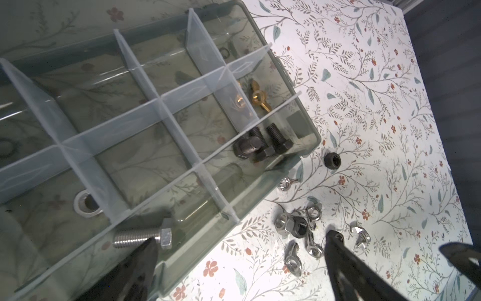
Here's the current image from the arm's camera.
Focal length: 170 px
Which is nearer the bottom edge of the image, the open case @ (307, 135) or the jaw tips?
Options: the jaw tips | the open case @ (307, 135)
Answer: the jaw tips
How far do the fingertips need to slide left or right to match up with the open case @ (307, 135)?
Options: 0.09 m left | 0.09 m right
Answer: 0.09 m right
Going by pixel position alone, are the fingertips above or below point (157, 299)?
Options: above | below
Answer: above
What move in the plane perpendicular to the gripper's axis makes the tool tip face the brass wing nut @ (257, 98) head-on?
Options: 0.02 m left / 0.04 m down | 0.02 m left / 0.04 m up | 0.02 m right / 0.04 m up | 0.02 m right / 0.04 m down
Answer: 0.02 m right / 0.04 m up
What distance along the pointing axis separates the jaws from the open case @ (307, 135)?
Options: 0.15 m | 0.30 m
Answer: 0.15 m
